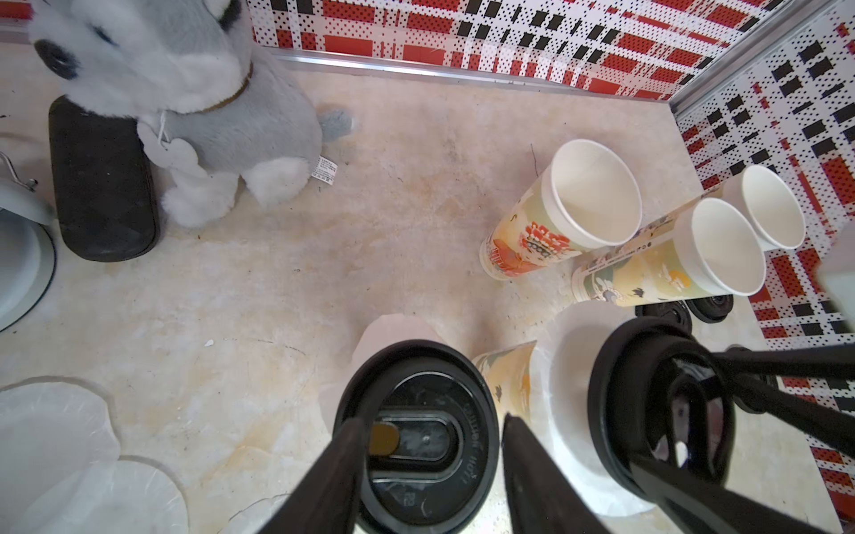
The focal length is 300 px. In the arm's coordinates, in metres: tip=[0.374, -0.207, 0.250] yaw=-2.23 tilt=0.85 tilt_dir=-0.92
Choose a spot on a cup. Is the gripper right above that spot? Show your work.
Cup: at (583, 182)
Going straight down, the gripper lands at: (401, 416)
Offset right in the image ≈ 0.178 m
Offset up in the image ≈ 0.181 m
Image right, in the arm's axes = (cos(yaw), sin(yaw)) = (cos(-2.23), sin(-2.23)) = (-0.612, -0.790)
Image up, in the arm's axes = (-sin(yaw), cos(yaw)) = (0.790, -0.612)
Move = offset right · image right + offset up · image up = 0.178 · (-0.612, -0.790) + 0.181 · (0.790, -0.612) = (0.034, -0.251) m
Goal = tip + move = (0.374, -0.207) + (0.034, -0.251) = (0.408, -0.458) m
Distance to move = √(0.034² + (-0.251)²) = 0.253 m
Lined up (within 0.02 m)? 0.253 ≥ 0.02, so no
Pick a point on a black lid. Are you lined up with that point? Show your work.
Black lid: at (417, 388)
Going straight down, the gripper lands at: (401, 416)
Offset right in the image ≈ 0.007 m
Offset up in the image ≈ 0.012 m
Image right, in the arm's axes = (cos(yaw), sin(yaw)) = (cos(-2.23), sin(-2.23)) = (-0.612, -0.790)
Image up, in the arm's axes = (-sin(yaw), cos(yaw)) = (0.790, -0.612)
Move = offset right · image right + offset up · image up = 0.007 · (-0.612, -0.790) + 0.012 · (0.790, -0.612) = (0.005, -0.013) m
Goal = tip + move = (0.374, -0.207) + (0.005, -0.013) = (0.379, -0.220) m
Distance to move = √(0.005² + (-0.013)²) = 0.014 m
Lined up (within 0.02 m)? 0.014 < 0.02, so yes
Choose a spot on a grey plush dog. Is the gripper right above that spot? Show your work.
Grey plush dog: at (164, 62)
Going straight down, the gripper lands at: (401, 416)
Offset right in the image ≈ -0.145 m
Offset up in the image ≈ 0.181 m
Image right, in the arm's axes = (cos(yaw), sin(yaw)) = (cos(-2.23), sin(-2.23)) = (-0.612, -0.790)
Image up, in the arm's axes = (-sin(yaw), cos(yaw)) = (0.790, -0.612)
Move = offset right · image right + offset up · image up = -0.145 · (-0.612, -0.790) + 0.181 · (0.790, -0.612) = (0.232, 0.004) m
Goal = tip + move = (0.374, -0.207) + (0.232, 0.004) = (0.606, -0.203) m
Distance to move = √(0.232² + 0.004²) = 0.232 m
Lined up (within 0.02 m)? 0.232 ≥ 0.02, so no
